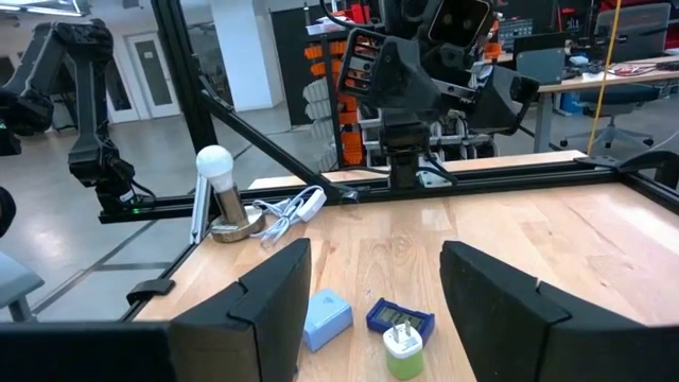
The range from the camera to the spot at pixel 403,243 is 501 millimeters.
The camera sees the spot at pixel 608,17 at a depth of 2547 millimeters.
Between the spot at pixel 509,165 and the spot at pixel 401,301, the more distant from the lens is the spot at pixel 509,165.
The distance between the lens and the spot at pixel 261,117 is 5229 millimeters.
